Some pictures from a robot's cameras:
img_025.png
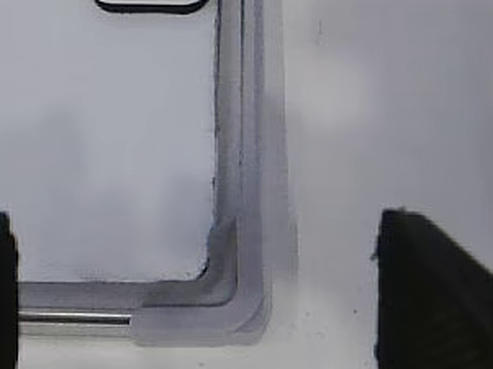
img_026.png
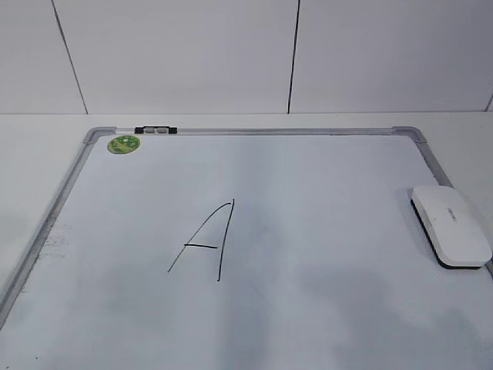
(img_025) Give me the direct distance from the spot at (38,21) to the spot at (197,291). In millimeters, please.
152
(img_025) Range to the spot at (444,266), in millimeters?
102
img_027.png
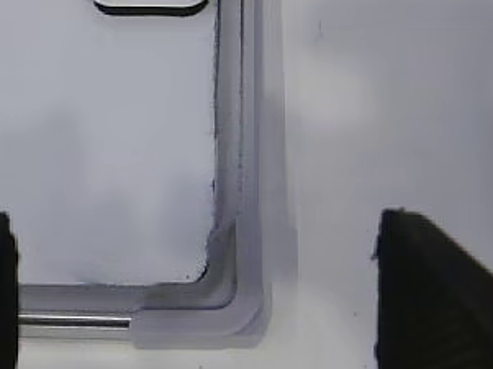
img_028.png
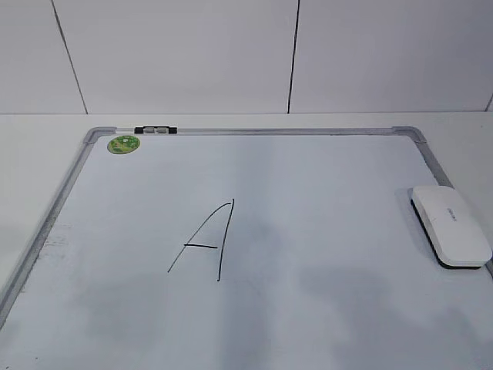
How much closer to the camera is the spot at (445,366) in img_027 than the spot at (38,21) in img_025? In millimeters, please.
262
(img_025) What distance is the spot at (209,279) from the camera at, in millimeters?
295
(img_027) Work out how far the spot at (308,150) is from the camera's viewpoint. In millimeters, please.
335
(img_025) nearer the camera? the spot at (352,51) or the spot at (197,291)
spot at (197,291)
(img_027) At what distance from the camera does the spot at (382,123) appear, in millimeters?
342
